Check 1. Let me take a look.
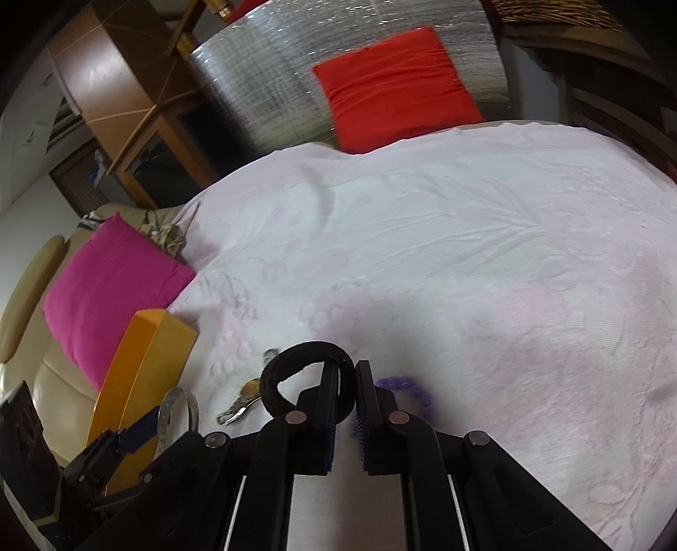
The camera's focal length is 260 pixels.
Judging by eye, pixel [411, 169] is 35.7 centimetres from the camera.
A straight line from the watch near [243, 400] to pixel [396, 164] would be 41.3 centimetres long.
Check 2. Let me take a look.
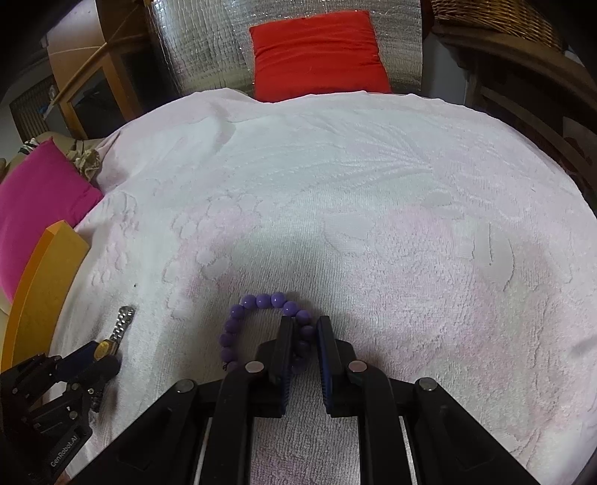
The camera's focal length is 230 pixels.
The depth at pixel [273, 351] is 9.3 centimetres.
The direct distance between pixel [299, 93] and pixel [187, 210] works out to 50.4 centimetres.
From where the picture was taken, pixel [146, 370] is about 12.2 centimetres away.
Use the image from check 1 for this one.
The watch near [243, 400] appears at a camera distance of 23.3 centimetres.
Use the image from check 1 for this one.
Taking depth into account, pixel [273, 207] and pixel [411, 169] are 26.3 centimetres apart.
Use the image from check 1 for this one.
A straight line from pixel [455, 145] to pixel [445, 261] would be 28.7 centimetres long.
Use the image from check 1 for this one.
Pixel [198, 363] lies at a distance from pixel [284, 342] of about 13.9 centimetres.
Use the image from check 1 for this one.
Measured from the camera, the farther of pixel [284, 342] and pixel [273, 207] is pixel [273, 207].
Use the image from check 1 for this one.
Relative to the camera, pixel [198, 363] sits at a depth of 29.2 centimetres.
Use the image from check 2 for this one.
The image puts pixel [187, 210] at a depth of 20.7 centimetres.
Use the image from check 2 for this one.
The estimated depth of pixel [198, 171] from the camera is 25.7 centimetres.
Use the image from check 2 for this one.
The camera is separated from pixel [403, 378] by 9.8 centimetres.
